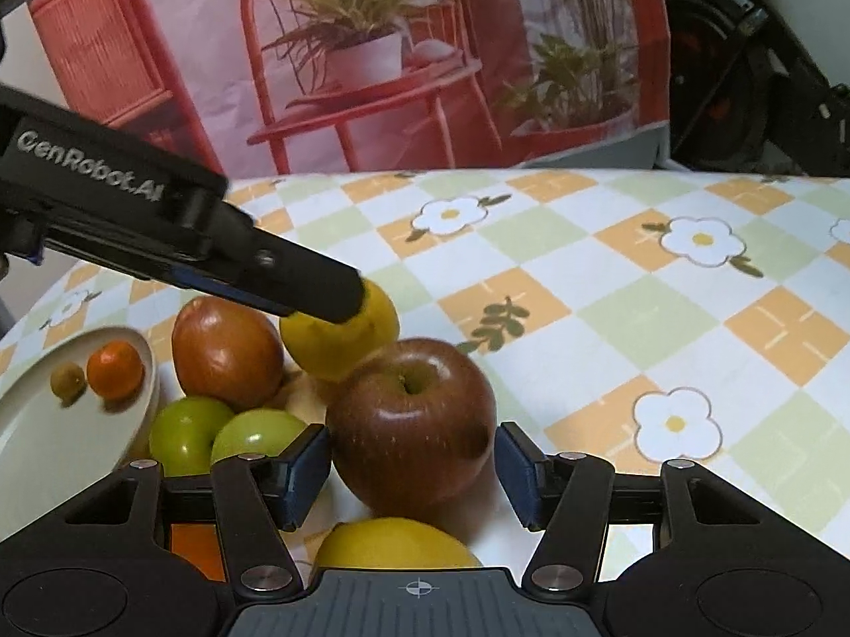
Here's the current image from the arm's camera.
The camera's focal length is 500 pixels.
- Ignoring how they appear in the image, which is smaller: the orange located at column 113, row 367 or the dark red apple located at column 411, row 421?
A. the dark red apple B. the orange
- B. the orange
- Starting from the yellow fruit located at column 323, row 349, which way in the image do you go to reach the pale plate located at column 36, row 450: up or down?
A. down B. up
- A. down
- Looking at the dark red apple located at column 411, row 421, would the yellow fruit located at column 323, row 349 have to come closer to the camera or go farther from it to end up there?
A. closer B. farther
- A. closer
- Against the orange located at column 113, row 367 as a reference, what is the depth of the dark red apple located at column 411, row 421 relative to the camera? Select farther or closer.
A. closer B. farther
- A. closer
